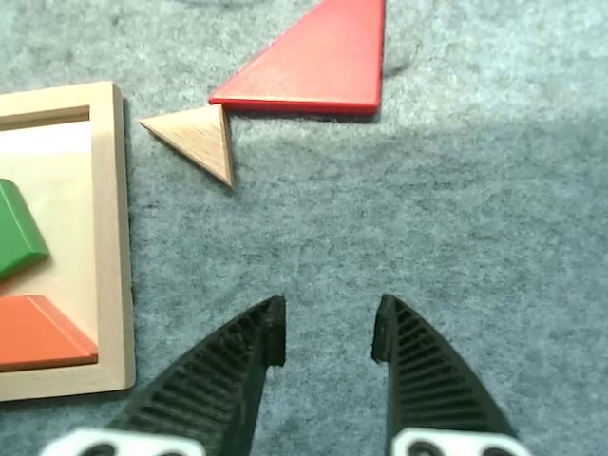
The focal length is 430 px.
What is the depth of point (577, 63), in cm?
17.5
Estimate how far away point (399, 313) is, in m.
0.123
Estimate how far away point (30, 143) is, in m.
0.178
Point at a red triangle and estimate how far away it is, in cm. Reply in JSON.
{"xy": [319, 62], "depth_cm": 17.1}
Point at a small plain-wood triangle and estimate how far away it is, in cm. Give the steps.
Location: (198, 136)
Endpoints: (185, 155), (220, 104)
Apparent size = √((220 − 185)² + (155 − 104)²) = 62 px
Actual size ≈ 2.4 cm
Distance = focal length × actual size ÷ apparent size = 430 × 2.4 ÷ 62 = 16.6 cm
